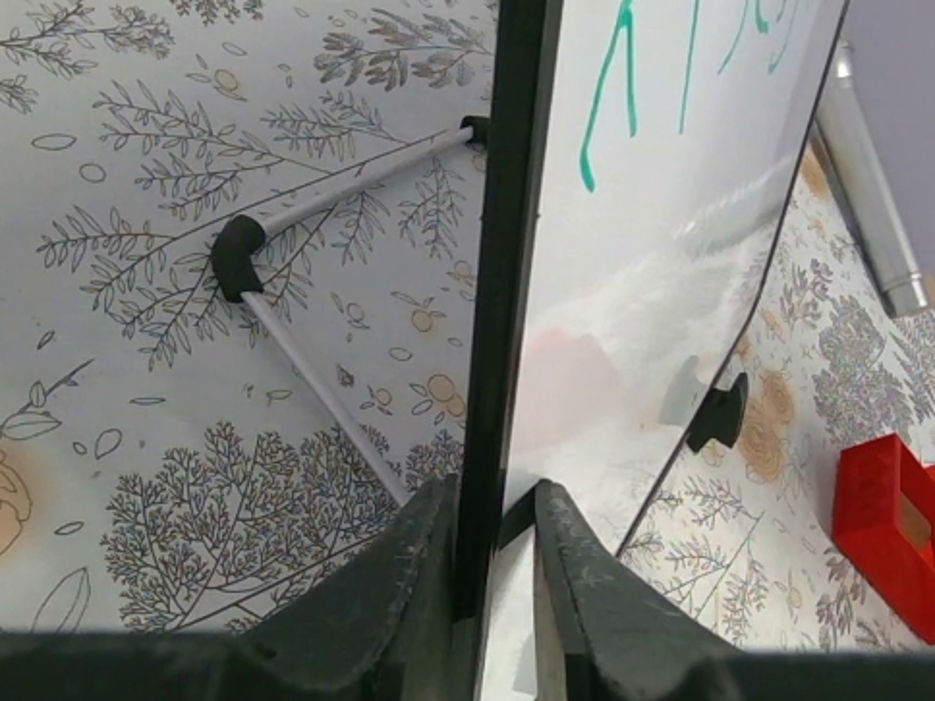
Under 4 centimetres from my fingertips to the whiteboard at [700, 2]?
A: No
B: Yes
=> A
